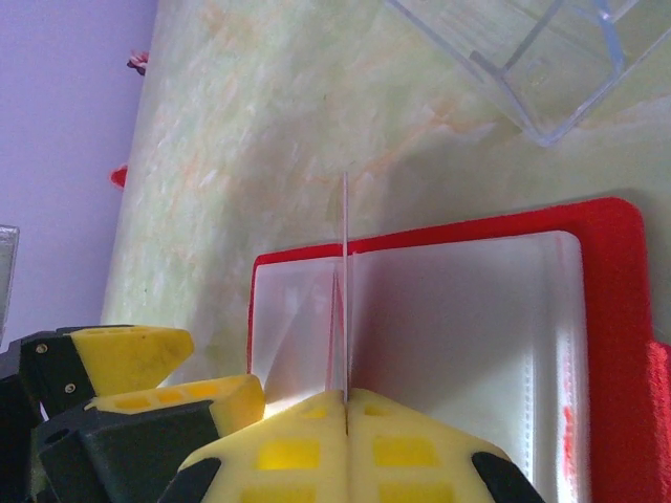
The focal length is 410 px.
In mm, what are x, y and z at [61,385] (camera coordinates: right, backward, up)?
(-144, -209, -69)

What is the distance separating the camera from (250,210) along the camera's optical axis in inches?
8.97

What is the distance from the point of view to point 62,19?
0.540 meters

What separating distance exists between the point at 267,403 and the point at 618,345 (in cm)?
13.4

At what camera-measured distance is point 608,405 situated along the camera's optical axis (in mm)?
80

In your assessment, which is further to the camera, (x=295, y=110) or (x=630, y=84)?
(x=295, y=110)

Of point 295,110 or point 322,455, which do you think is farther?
point 295,110

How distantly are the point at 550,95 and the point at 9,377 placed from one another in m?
0.215

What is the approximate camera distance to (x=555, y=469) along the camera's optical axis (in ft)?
0.273

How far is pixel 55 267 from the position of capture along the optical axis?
0.549 metres

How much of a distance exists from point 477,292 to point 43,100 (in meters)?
0.641

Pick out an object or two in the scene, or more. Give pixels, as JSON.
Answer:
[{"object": "clear plastic container", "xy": [545, 63]}]

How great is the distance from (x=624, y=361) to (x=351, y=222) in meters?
0.099

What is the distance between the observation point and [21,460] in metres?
0.150

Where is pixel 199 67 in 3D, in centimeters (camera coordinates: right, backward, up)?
(-11.8, -34.6, 15.8)

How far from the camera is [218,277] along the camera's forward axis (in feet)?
0.811

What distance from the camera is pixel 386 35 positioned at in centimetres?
15.9

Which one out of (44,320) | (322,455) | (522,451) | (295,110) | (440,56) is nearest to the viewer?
(322,455)
